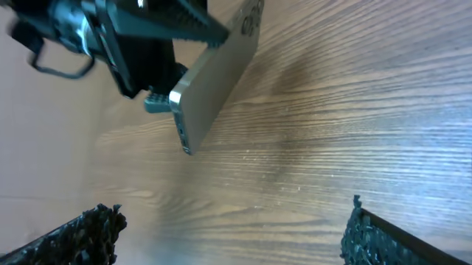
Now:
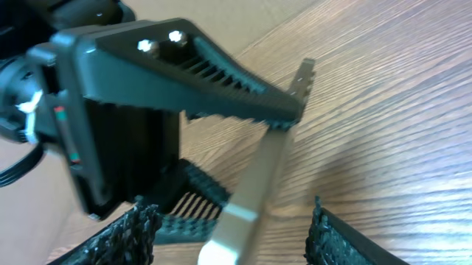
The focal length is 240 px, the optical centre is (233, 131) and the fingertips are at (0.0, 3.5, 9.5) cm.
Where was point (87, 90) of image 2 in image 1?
[116, 30]
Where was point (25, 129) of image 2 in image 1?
[81, 45]
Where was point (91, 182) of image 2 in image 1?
[122, 76]
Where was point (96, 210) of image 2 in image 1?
[128, 94]
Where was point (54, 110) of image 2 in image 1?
[99, 36]
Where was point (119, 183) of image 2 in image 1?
[139, 80]
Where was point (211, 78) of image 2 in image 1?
[180, 18]
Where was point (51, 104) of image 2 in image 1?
[97, 33]
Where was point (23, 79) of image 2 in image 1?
[71, 11]
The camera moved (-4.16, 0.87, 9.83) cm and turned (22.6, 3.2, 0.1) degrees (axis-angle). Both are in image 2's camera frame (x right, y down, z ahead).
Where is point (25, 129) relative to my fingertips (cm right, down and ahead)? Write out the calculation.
Same point in image 1: (81, 45)
Lens distortion: small
Without the rotation = (81, 45) rotated by (-22.6, -3.2, -0.1) degrees = (71, 142)
Disparity in x = 71 - 25 = 46 px
Pixels from centre = 71 - 233 = -162 px
Depth = (focal length × move right - pixels from centre × move ahead) / disparity = (240 × (-4.16) - (-162) × 9.83) / 46 = (-998.4 - (-1592.46)) / 46 = 594.06 / 46 = 12.9 cm
Right of the camera = (x - centre x) × depth / focal length = (25 - 233) × 12.9 / 240 = -11.2 cm
Down from the camera = (y - centre y) × depth / focal length = (129 - 131) × 12.9 / 240 = -0.1 cm
Offset = (right, down, depth) - fingertips = (-11.2, -0.1, 12.9) - (0.0, 3.5, 9.5) = (-11.2, -3.6, 3.4) cm
Between the fingers? no
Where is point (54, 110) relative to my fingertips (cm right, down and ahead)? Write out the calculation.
Same point in image 1: (99, 36)
Lens distortion: small
Without the rotation = (99, 36) rotated by (-22.6, -3.2, -0.1) degrees = (91, 134)
Disparity in x = 91 - 54 = 37 px
Pixels from centre = 91 - 233 = -142 px
Depth = (focal length × move right - pixels from centre × move ahead) / disparity = (240 × (-4.16) - (-142) × 9.83) / 37 = (-998.4 - (-1395.86)) / 37 = 397.46 / 37 = 10.7 cm
Right of the camera ≈ -8.1 cm
Down from the camera ≈ -1.0 cm
Offset = (right, down, depth) - fingertips = (-8.1, -1.0, 10.7) - (0.0, 3.5, 9.5) = (-8.1, -4.5, 1.2) cm
Between the fingers? no
